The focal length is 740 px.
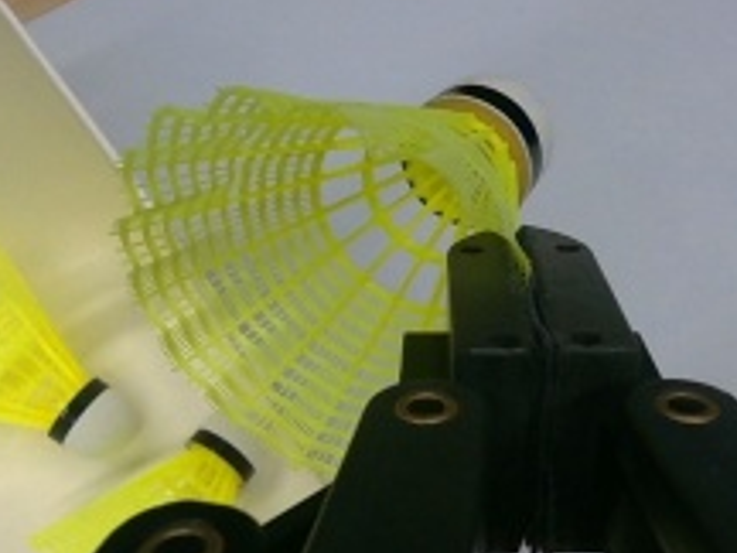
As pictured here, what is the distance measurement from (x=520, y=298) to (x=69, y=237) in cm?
25.2

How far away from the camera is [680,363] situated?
300 mm

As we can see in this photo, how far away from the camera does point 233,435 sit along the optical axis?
289 mm

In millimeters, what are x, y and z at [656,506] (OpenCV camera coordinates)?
(28, 22, 67)

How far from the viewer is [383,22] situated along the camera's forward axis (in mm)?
363

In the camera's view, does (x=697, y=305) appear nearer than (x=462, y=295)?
No

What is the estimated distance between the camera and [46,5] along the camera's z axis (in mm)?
378

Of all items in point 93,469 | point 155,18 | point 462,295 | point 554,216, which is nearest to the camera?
point 462,295

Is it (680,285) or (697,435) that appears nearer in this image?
(697,435)

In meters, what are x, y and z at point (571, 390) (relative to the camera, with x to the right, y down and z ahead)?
(0.024, 0.013, 0.084)

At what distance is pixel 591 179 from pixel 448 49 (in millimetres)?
93

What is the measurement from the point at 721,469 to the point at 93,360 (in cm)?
28.0

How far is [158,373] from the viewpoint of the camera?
303mm

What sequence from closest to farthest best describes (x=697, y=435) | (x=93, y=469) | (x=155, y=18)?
(x=697, y=435), (x=93, y=469), (x=155, y=18)

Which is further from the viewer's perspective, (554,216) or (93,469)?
(554,216)

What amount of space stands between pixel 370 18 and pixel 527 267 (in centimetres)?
27.6

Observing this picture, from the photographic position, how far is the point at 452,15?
36.4 cm

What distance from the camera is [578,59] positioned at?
1.158 ft

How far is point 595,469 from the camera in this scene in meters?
0.08

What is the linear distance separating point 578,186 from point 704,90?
84mm

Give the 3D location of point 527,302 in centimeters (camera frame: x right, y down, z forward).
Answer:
(2.2, 0.4, 10.0)

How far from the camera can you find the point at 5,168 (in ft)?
0.88

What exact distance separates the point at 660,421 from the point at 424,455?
25 mm
